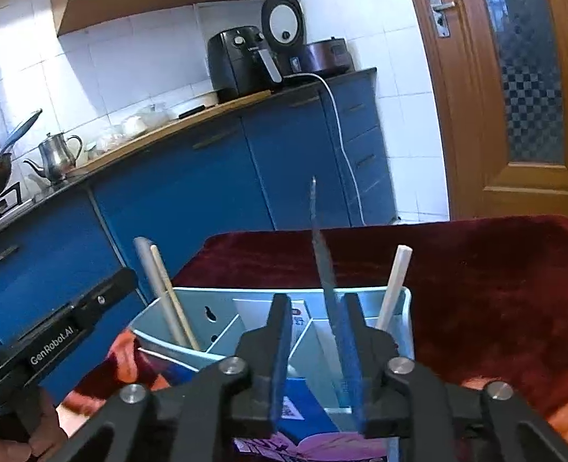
What's the camera depth reading for the point at (x=491, y=262)?

It's 30.8 cm away.

Tell me the distance from the viewpoint to the dark red blanket at (x=499, y=304).

Roughly 25.6 cm from the viewpoint.

Measure how far the pale blue utensil holder at (x=225, y=309) and the dark red blanket at (x=499, y=304) are from each other.

Straight line: 24.5 cm.

Estimate the distance between the camera and the point at (x=510, y=211).

116.9 cm.

